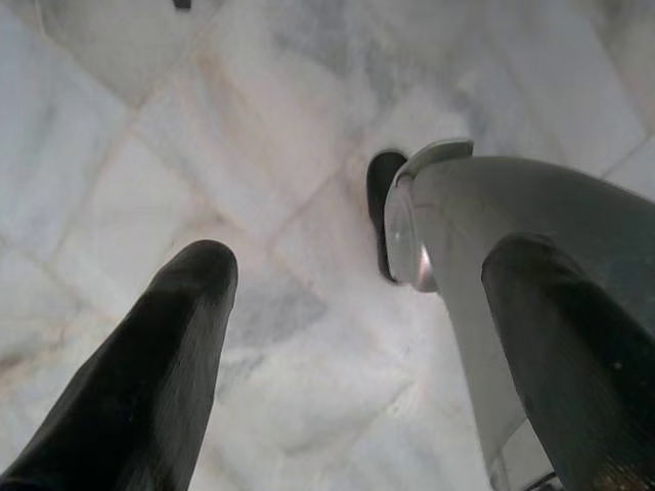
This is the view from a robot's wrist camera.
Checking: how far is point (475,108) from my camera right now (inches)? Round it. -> roughly 22 in
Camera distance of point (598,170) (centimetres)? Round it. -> roughly 57 cm
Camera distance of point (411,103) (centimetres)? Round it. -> roughly 56 cm
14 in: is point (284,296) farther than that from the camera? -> yes
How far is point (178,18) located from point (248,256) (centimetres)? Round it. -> roughly 33 cm
